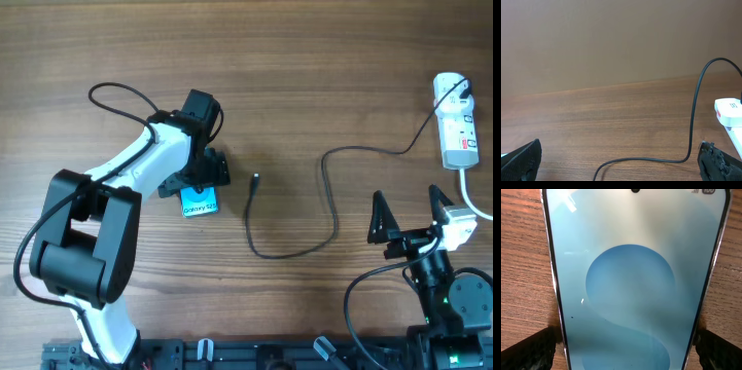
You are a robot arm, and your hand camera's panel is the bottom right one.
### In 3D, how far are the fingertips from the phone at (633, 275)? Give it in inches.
About 1.6in

